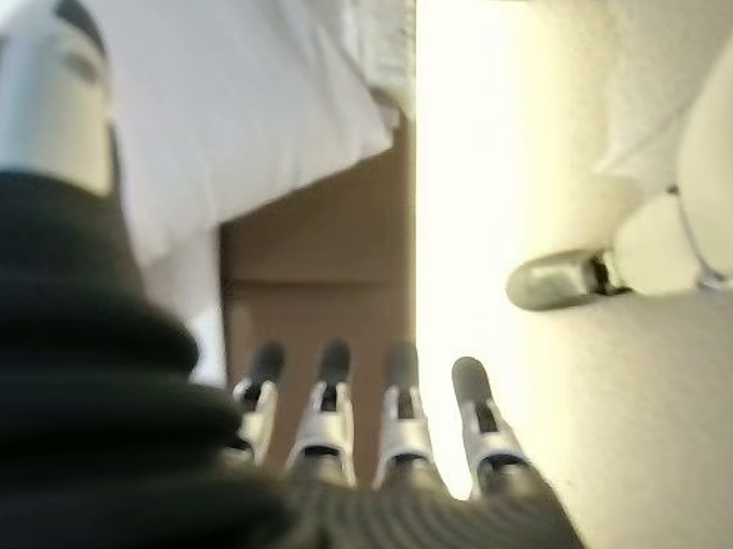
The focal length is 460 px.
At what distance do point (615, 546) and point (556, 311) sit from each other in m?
0.253

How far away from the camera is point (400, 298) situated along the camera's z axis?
0.419 metres

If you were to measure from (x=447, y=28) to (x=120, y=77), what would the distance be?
0.456m

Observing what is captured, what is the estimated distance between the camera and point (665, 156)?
51.9 cm

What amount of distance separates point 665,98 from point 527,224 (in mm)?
191

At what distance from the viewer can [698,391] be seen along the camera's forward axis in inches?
19.81

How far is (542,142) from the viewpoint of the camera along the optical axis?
0.554 meters

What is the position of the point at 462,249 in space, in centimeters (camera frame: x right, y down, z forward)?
(11.9, -3.3, 57.6)

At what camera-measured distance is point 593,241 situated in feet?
1.765

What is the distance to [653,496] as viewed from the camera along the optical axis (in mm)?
512

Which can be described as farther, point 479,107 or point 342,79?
point 479,107

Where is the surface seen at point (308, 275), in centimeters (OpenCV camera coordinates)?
(-5.4, 0.1, 42.5)

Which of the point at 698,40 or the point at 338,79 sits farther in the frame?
the point at 698,40

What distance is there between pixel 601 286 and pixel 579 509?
248 mm

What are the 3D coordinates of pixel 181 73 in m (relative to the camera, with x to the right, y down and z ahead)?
(-0.107, -0.117, 0.263)

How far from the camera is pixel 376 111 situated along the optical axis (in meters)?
0.362

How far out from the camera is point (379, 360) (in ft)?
1.358

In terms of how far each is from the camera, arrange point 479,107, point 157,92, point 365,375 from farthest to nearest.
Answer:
point 479,107 → point 365,375 → point 157,92

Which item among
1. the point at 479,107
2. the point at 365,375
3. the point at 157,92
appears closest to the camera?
the point at 157,92

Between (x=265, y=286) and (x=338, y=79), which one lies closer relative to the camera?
(x=338, y=79)

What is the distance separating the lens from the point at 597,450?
1.732ft

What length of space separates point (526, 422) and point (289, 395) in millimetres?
292

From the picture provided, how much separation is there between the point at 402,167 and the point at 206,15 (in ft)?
0.694
